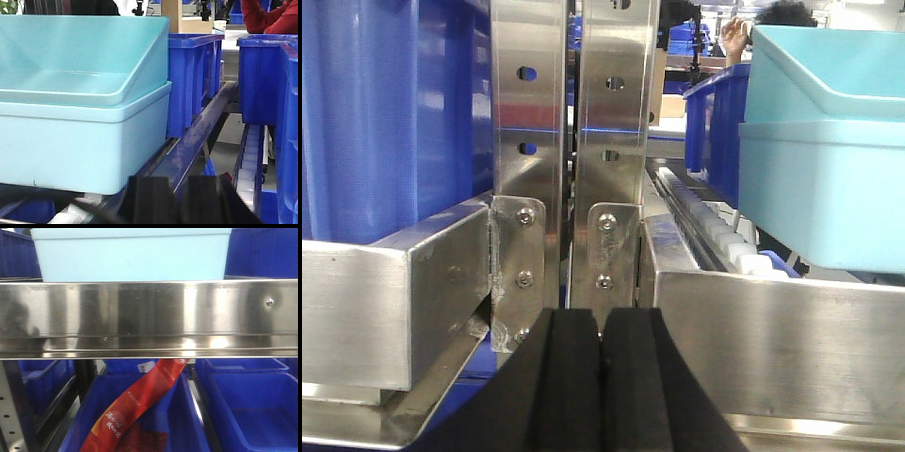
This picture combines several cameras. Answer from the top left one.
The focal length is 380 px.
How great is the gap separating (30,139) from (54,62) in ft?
0.868

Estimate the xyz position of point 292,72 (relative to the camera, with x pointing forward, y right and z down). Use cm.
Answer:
(32.4, 12.5, -3.4)

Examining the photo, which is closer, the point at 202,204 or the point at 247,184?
the point at 202,204

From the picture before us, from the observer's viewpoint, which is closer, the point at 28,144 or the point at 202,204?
the point at 202,204

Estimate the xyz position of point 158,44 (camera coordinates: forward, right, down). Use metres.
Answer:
(0.521, 0.014, -0.093)

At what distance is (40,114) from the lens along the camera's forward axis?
0.414 m

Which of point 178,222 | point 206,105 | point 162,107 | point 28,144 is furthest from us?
point 206,105

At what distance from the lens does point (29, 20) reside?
0.673m

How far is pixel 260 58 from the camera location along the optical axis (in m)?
0.718

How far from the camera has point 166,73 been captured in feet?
1.896

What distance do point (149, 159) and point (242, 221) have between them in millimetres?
428

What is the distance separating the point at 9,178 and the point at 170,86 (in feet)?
0.837

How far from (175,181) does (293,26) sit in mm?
1161

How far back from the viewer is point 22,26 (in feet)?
2.180

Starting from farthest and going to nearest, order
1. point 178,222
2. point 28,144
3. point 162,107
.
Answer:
1. point 162,107
2. point 28,144
3. point 178,222

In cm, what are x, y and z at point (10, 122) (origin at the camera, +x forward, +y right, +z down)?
(43.1, -15.1, 1.2)

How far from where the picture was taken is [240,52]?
0.738 metres

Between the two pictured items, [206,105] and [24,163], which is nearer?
[24,163]

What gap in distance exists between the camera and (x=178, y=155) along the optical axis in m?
0.532

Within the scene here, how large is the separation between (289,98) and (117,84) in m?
0.331

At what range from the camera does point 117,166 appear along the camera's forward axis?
41.9 cm

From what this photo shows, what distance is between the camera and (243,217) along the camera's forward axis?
95 millimetres

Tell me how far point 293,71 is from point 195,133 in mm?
304
